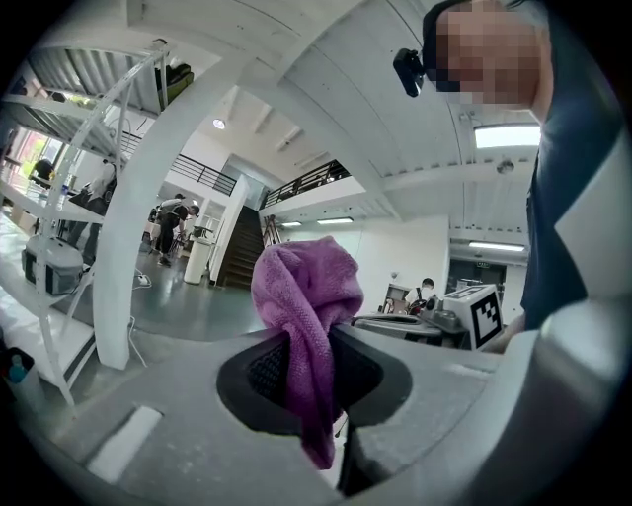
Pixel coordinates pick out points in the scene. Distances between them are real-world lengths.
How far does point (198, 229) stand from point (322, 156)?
18.716 feet

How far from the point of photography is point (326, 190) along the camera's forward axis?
10.613ft

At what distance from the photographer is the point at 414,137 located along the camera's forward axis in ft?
4.317

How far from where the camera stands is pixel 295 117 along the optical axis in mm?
1302

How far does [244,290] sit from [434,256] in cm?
396.5

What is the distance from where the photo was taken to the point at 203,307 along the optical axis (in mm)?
1563

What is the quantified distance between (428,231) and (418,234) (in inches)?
8.30

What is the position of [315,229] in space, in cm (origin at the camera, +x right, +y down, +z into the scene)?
(6.6, -75.8, 525.1)

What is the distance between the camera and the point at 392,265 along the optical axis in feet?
9.657

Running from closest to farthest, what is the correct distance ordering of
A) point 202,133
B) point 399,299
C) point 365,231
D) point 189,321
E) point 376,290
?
point 189,321 → point 399,299 → point 376,290 → point 365,231 → point 202,133

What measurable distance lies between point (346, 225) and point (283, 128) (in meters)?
5.081

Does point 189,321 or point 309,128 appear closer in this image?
point 189,321

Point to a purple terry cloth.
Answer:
(304, 297)

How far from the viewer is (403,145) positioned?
1490 millimetres

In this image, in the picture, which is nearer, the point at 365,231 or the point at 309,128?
the point at 309,128

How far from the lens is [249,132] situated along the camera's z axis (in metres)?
5.584

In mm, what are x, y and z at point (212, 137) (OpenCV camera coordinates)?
(-4444, -5002, 4878)

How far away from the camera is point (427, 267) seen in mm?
2440
